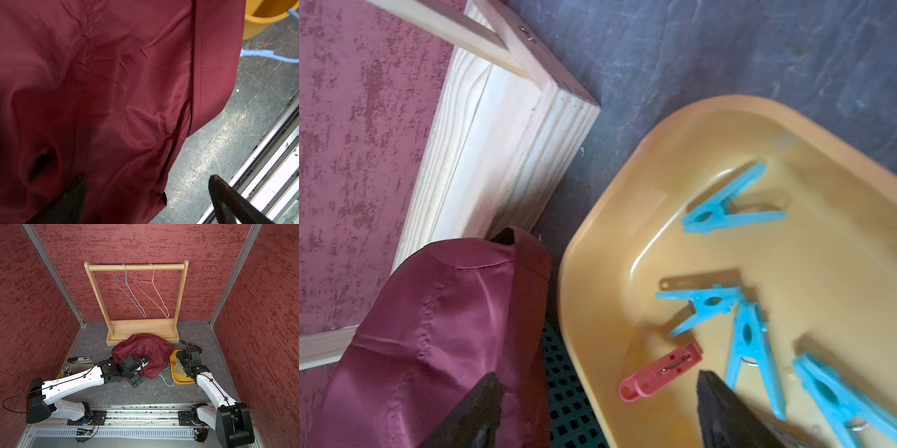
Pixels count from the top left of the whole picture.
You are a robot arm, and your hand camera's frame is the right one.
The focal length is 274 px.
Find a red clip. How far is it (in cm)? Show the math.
Position in the image: (659, 370)
Edge pixels: (620, 398), (702, 350)
Apparent size = √((702 − 620)² + (398 − 350)²) = 95 px
Physical size ≈ 5.9 cm
Distance from the camera = focal length × physical size / apparent size = 274 × 5.9 / 95 = 17.0 cm
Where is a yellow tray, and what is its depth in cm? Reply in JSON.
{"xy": [844, 290], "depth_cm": 13.4}
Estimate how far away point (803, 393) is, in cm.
14.4
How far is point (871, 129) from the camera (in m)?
0.13
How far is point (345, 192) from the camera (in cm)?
46.3
